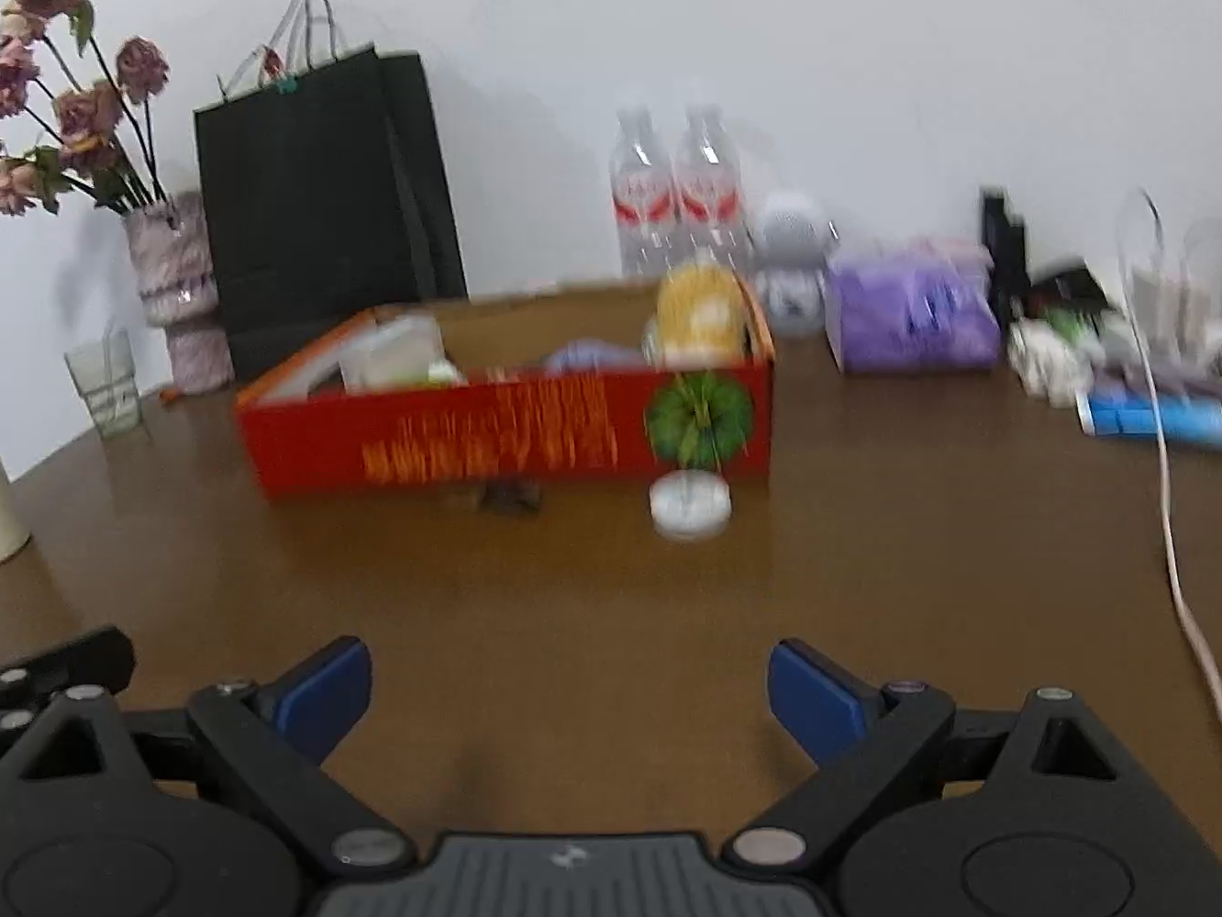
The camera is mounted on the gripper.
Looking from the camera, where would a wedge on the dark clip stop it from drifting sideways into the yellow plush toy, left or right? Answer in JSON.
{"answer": "right"}
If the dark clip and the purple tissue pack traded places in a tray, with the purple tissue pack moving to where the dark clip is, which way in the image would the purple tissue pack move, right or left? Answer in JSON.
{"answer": "left"}
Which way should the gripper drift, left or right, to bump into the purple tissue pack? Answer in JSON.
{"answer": "right"}
